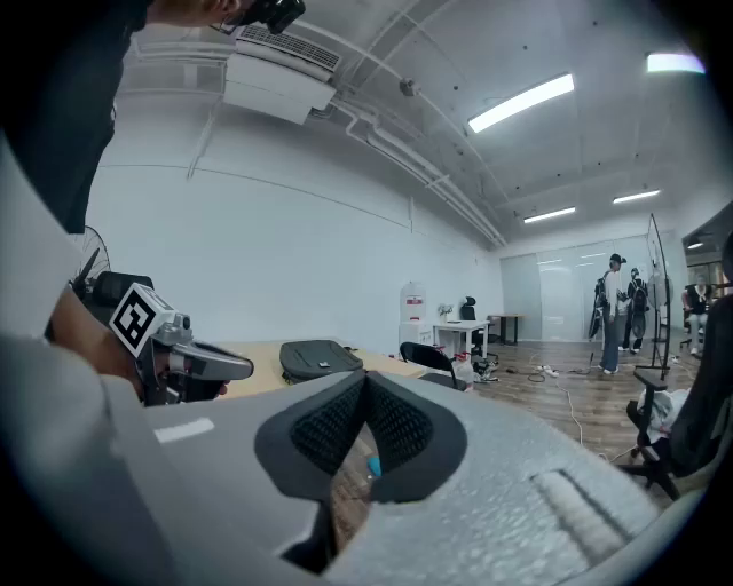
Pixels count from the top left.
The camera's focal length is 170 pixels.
Q: Estimate the true distance between the surface at (301, 307) and the surface at (396, 218).
A: 1.50 m
B: 0.96 m
A: A
Q: Estimate the true distance between the surface at (477, 323) and the surface at (458, 156).
A: 1.03 m
B: 1.62 m
C: 2.57 m
D: 0.65 m
A: C
Q: Estimate the true distance between the surface at (474, 228) and the surface at (470, 266).
A: 1.04 m
B: 2.18 m
A: A
Q: Say the depth of the surface at (396, 218).
A: 3.28 m
B: 1.23 m
C: 2.01 m
A: C
Q: How much farther from the camera is the surface at (458, 156) than the surface at (301, 307)?
A: 0.78 m
B: 0.39 m
A: A
